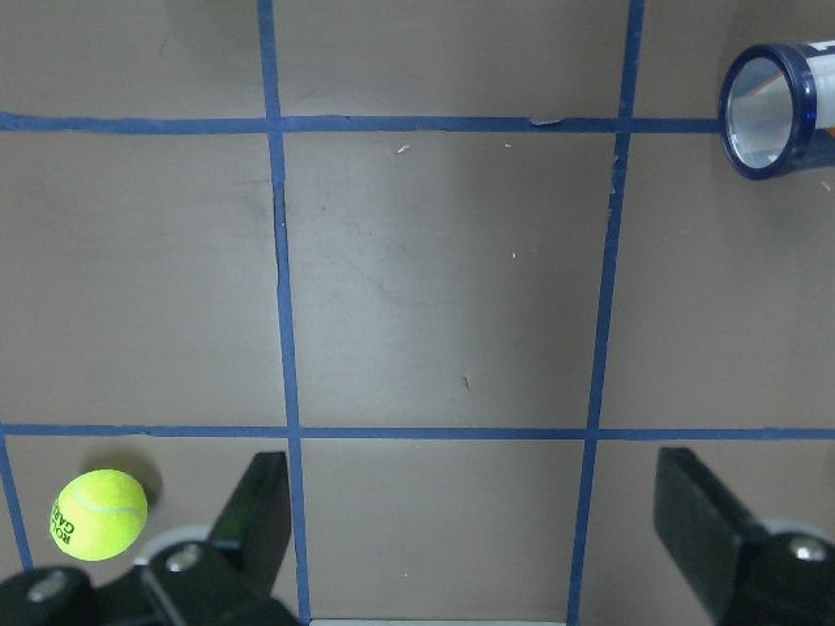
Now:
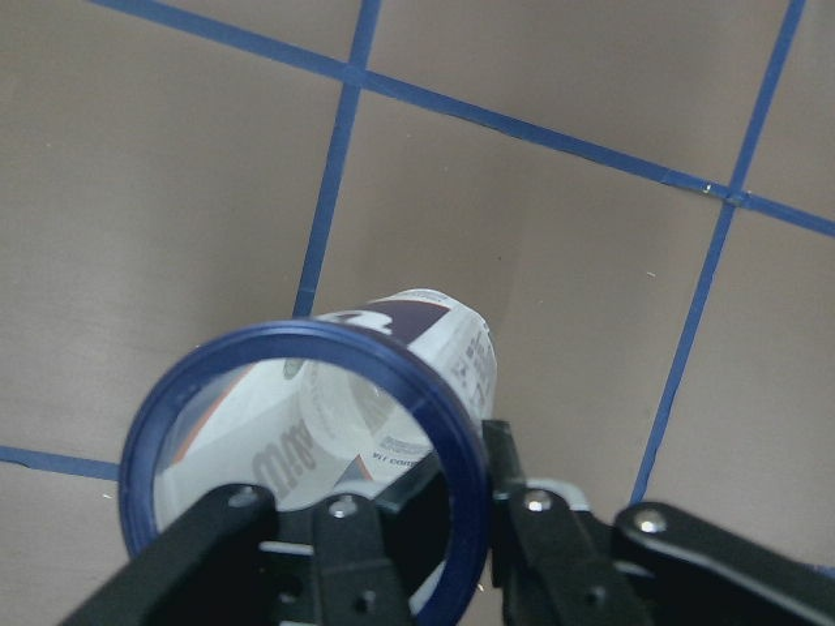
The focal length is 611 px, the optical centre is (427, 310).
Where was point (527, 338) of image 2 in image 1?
out of view
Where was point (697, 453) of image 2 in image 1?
out of view
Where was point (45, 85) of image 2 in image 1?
out of view
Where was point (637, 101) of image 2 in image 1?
out of view
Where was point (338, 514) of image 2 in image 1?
moved
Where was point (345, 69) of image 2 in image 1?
out of view
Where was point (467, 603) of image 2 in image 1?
moved
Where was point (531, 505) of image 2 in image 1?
on the gripper
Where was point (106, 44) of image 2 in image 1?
out of view
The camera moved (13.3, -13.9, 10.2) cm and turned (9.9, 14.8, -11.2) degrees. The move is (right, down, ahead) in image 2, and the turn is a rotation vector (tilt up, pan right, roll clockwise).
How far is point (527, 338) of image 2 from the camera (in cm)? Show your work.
Same point in image 1: out of view, so can't triangulate
Depth by eye ≈ 36.7 cm
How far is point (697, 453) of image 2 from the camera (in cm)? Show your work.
Same point in image 1: out of view, so can't triangulate
Depth by eye ≈ 40.5 cm
